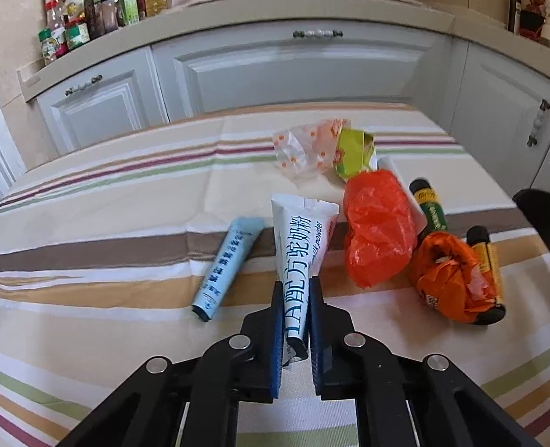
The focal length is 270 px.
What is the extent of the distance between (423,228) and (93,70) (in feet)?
2.433

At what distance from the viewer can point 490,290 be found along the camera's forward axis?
100 millimetres

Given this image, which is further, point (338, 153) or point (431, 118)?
point (431, 118)

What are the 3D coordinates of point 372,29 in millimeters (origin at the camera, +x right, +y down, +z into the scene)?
(231, -483, 508)

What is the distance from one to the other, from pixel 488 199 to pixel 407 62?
0.587m

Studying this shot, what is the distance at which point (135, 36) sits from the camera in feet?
1.459

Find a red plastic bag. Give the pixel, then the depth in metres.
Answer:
(374, 230), 0.123 metres

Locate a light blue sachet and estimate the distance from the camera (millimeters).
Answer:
(226, 267), 160 millimeters

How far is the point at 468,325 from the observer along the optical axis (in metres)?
0.125

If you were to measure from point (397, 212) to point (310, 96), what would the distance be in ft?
1.997

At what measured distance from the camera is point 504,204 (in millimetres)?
191

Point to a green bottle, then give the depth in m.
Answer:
[430, 209], 0.167 m

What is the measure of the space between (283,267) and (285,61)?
23.85 inches

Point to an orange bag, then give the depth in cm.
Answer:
[451, 278], 11.8 cm

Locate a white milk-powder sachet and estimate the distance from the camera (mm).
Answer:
[302,234], 131 mm

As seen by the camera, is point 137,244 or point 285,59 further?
point 285,59

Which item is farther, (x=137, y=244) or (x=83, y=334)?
(x=137, y=244)

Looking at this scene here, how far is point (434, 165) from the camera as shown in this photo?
24.0 cm

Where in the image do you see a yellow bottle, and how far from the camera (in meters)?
(485, 261), 0.131 meters

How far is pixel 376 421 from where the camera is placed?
0.150ft

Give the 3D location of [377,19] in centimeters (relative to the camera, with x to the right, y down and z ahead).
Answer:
(23.7, -49.5, 48.0)

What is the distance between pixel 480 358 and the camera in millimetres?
108

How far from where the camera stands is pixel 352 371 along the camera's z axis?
0.227ft
